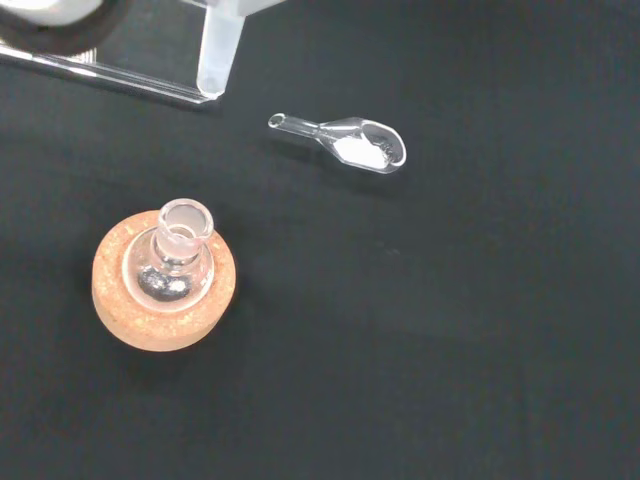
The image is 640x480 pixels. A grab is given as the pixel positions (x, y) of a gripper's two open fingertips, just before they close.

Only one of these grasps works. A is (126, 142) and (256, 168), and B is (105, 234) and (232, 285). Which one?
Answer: B

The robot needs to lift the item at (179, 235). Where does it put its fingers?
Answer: [[99, 238], [237, 286]]

